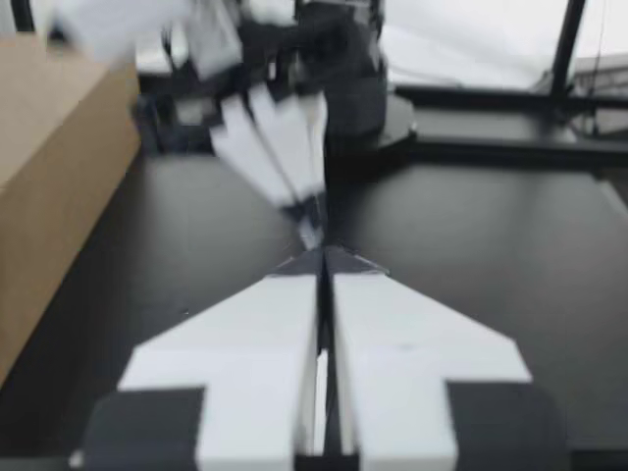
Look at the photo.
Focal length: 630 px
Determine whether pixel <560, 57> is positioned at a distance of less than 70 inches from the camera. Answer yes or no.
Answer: Yes.
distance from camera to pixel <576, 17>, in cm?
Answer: 81.8 centimeters.
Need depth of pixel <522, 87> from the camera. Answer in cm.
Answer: 91.0 centimeters.
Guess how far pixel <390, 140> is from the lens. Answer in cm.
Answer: 71.7 centimeters.
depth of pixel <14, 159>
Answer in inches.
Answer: 17.5 inches.
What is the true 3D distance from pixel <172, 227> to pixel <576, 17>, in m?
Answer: 0.589 meters.
